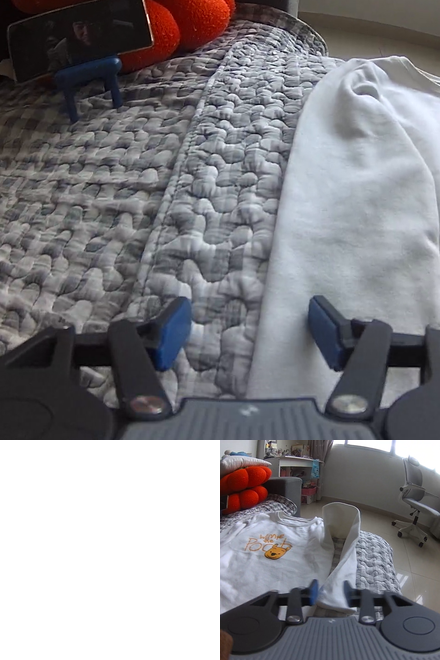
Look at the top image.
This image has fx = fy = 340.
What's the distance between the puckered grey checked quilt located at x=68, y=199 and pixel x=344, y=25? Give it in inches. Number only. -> 82
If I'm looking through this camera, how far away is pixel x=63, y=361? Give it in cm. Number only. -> 8
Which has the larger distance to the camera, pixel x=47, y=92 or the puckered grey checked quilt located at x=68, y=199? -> pixel x=47, y=92
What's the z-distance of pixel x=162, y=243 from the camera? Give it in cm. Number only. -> 21
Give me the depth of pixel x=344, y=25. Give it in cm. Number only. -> 175
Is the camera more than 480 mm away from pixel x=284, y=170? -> No
